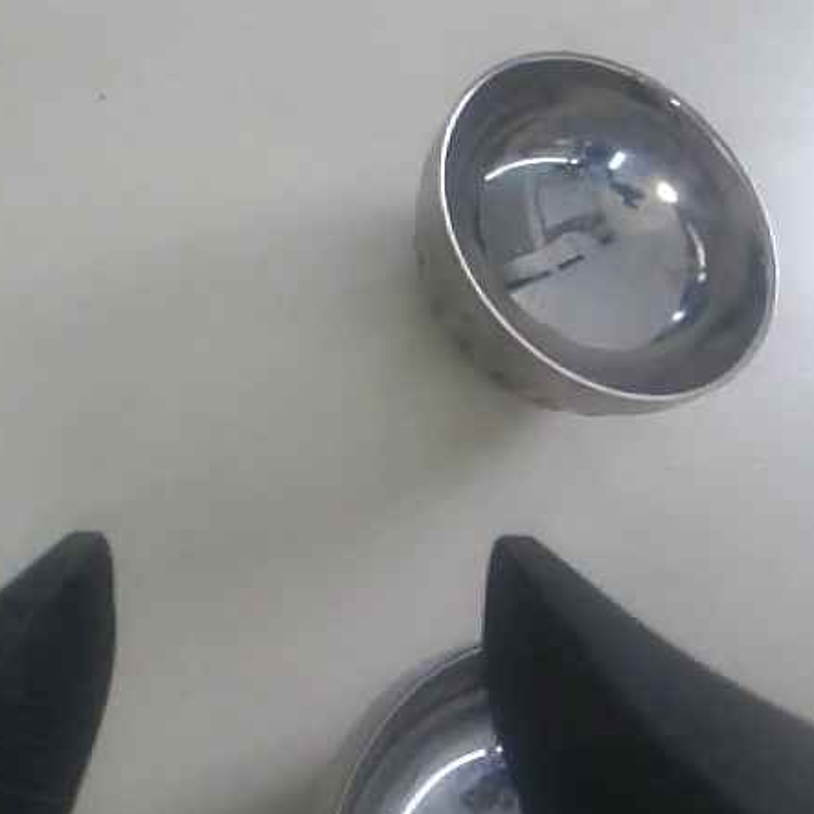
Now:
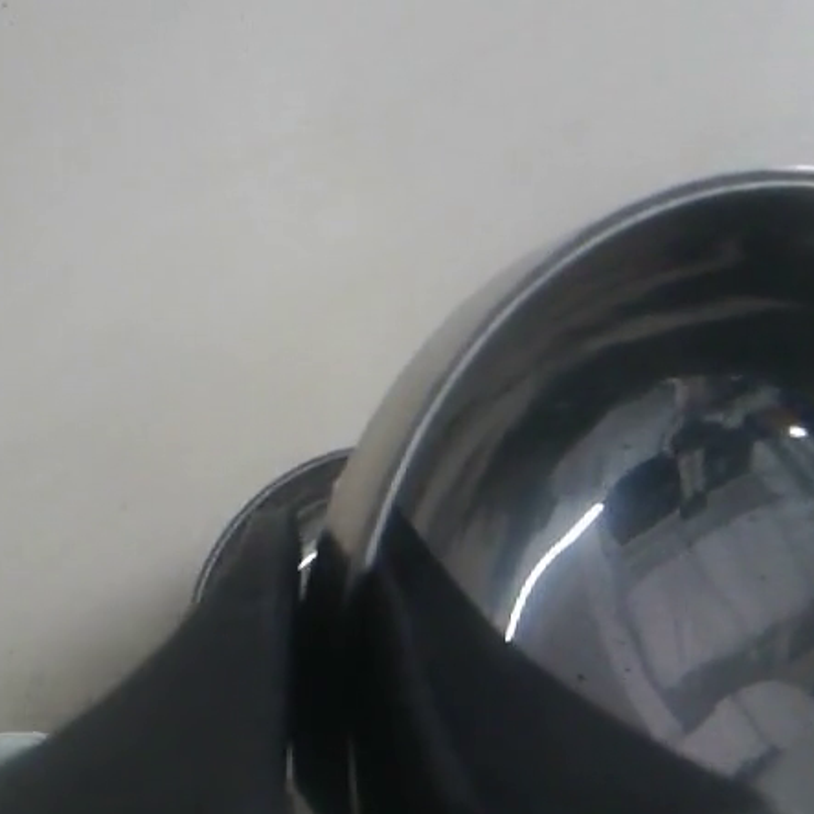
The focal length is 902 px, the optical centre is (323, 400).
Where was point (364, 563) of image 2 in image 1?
on the gripper
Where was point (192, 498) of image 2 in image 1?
[286, 657]
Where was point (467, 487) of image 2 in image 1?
moved
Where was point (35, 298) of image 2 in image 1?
[115, 399]
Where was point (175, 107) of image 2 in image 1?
[282, 211]
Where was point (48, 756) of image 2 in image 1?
on the gripper
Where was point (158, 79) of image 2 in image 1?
[265, 181]
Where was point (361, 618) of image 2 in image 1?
on the gripper
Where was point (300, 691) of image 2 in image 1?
on the gripper
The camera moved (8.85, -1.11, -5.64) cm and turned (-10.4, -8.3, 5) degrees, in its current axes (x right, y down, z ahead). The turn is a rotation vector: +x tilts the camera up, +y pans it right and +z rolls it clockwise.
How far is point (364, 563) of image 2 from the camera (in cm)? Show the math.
In image 1: it moves with the camera, so can't triangulate
Depth ≈ 10.4 cm
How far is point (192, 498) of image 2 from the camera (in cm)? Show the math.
In image 1: (286, 657)
Lens distortion: small
With the camera's turn undone = (286, 657) rotated by (10.4, 8.3, -5) degrees = (431, 484)
Disparity in x = 431 - 192 = 239 px
Pixels from centre = 431 - 323 = 108 px
Depth = (focal length · move right - pixels from centre · move ahead) / disparity = (902 · 8.85 - 108 · (-5.64)) / 239 = (7982.7 - (-609.12)) / 239 = 8591.82 / 239 = 35.9 cm
